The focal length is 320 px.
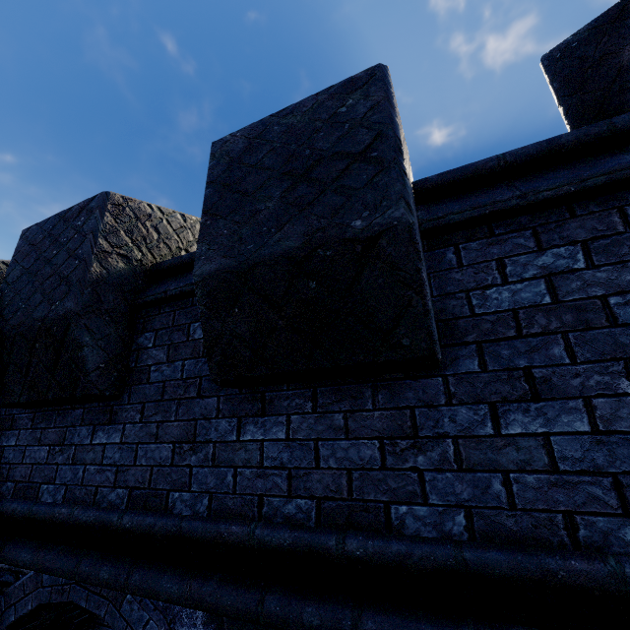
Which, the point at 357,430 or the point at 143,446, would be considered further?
the point at 143,446

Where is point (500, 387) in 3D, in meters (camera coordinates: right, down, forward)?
(0.91, 0.35, 1.54)

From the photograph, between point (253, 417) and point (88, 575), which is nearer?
point (253, 417)

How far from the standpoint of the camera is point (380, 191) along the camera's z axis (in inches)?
62.6

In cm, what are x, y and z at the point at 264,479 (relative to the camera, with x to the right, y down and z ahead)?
(-30, 99, 188)

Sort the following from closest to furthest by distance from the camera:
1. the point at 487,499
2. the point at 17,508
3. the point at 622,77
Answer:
the point at 487,499, the point at 622,77, the point at 17,508

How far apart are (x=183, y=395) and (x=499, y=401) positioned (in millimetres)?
2058

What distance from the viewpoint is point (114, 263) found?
2.76 m

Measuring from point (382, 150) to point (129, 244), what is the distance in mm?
2438

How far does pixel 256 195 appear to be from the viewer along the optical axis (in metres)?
1.97

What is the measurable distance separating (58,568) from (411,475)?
2809mm

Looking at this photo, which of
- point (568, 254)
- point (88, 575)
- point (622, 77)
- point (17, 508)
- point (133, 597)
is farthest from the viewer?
point (17, 508)

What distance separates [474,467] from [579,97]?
2416 millimetres

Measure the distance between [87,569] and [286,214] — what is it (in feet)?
9.49

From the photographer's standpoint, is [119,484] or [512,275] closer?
[512,275]

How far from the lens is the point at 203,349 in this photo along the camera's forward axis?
2416 millimetres

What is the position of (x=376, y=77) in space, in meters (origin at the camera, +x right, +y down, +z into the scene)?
(0.37, -1.41, 1.87)

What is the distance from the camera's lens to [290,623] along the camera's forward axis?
164 centimetres

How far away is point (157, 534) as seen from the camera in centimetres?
202

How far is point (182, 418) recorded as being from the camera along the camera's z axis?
2285mm

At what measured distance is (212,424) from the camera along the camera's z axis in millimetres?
2164

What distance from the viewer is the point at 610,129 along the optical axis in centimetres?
173

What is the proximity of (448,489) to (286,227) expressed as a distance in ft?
5.13
